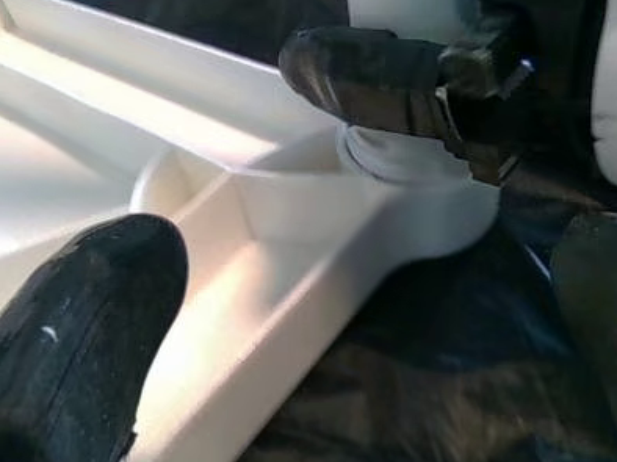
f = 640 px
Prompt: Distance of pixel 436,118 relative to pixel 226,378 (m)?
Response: Around 0.074 meters

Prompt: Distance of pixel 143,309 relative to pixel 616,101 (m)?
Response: Around 0.091 meters

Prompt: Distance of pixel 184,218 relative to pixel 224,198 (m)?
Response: Around 0.016 meters

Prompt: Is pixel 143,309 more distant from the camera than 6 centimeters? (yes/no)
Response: Yes

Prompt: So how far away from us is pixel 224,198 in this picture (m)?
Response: Around 0.192 meters

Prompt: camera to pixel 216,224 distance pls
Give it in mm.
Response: Around 193 millimeters

